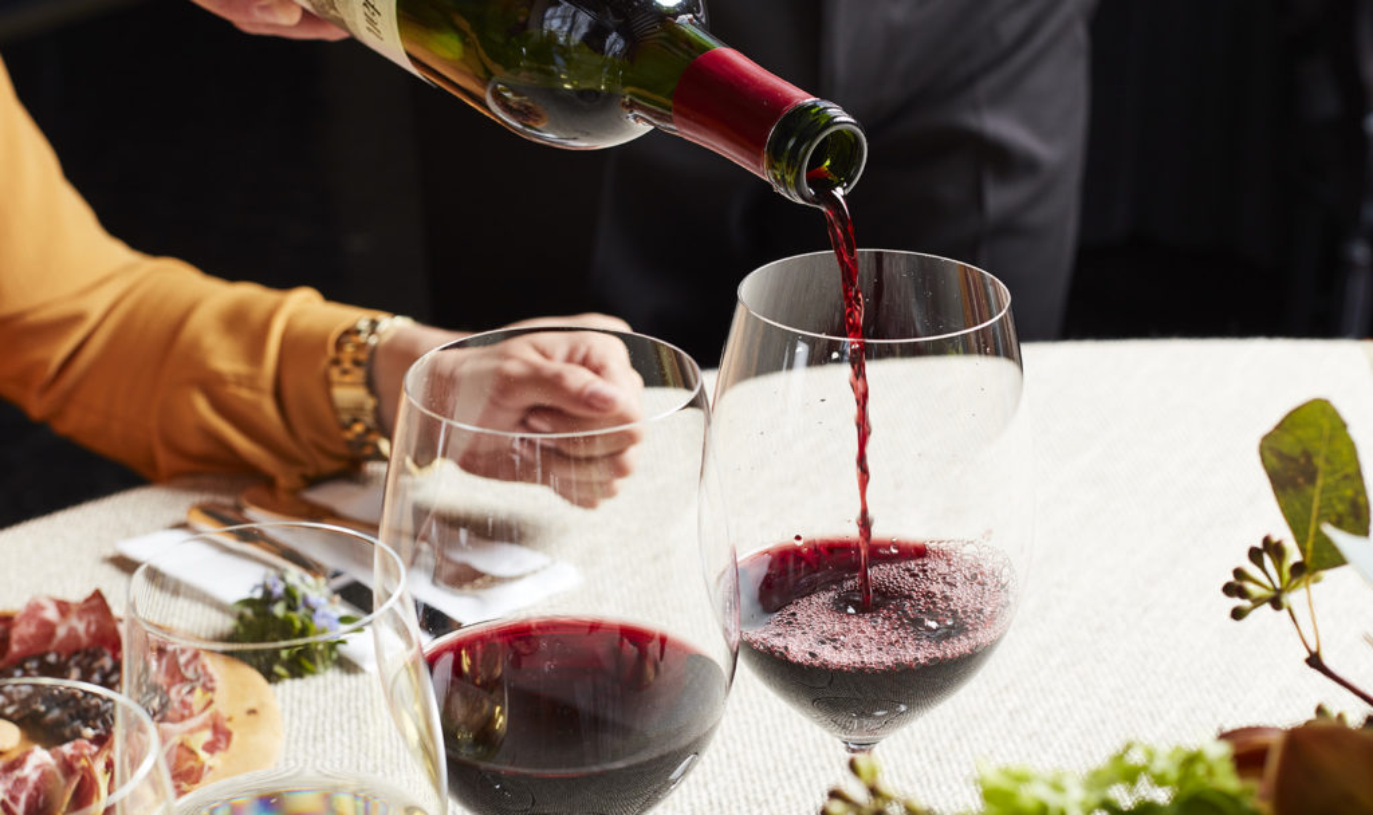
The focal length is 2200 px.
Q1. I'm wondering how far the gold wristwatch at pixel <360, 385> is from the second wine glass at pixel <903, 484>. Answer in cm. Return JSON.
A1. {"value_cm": 35.5}

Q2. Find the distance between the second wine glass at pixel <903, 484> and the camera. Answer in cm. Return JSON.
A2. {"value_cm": 61.1}

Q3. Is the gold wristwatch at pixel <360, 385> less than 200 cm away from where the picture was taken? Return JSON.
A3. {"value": true}

